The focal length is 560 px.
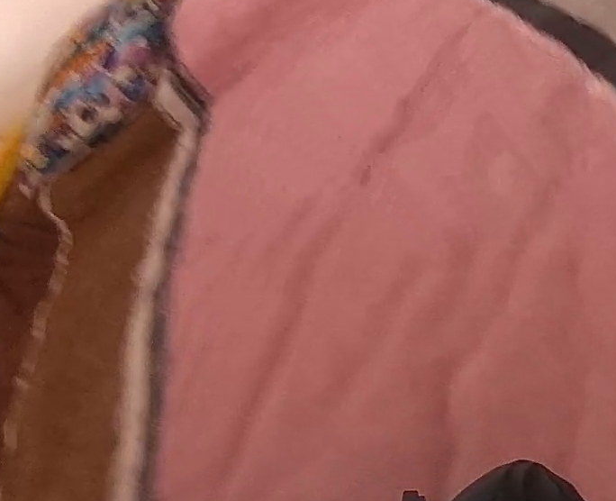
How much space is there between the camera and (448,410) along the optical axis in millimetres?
224

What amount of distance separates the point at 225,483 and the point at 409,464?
0.383 feet

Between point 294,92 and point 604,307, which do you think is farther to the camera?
point 294,92

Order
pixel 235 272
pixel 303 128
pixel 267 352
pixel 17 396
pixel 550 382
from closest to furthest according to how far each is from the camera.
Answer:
1. pixel 550 382
2. pixel 267 352
3. pixel 235 272
4. pixel 303 128
5. pixel 17 396

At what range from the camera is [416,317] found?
0.886ft

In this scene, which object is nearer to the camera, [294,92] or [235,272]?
[235,272]

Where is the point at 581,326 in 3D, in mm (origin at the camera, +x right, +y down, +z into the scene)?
(110, 28, 207)

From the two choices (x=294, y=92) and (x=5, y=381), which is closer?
(x=294, y=92)

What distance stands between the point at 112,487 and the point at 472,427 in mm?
282

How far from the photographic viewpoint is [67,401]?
1.722 feet

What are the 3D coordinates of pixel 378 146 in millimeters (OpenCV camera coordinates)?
(48, -75, 401)

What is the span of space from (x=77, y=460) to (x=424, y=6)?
0.54 m

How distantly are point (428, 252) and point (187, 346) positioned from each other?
0.20 m

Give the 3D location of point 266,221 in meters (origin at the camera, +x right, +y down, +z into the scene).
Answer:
(-0.033, -0.023, 0.438)

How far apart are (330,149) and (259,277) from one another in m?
0.12

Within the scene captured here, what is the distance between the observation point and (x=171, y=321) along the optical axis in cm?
44.4

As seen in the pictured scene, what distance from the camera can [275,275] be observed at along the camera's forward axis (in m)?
0.38

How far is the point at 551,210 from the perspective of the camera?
10.12 inches

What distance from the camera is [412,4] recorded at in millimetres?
582

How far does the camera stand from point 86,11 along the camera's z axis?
4.122 ft

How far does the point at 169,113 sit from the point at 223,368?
63.3 centimetres

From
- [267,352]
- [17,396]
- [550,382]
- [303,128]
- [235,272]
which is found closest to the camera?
[550,382]

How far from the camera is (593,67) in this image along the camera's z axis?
0.31 meters
